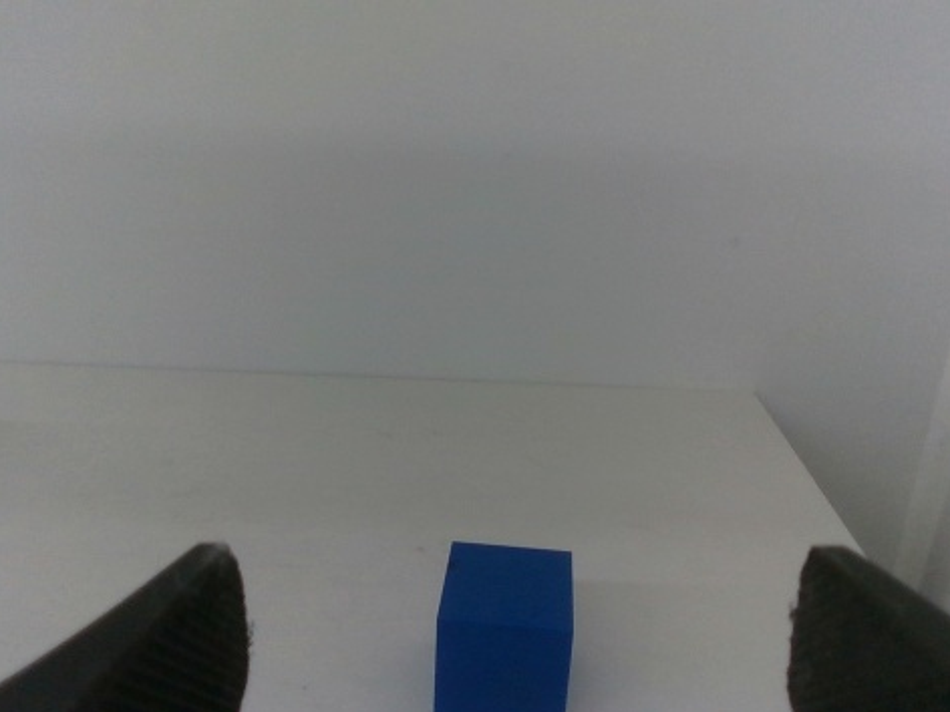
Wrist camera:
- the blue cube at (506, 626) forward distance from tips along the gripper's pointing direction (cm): 17.2
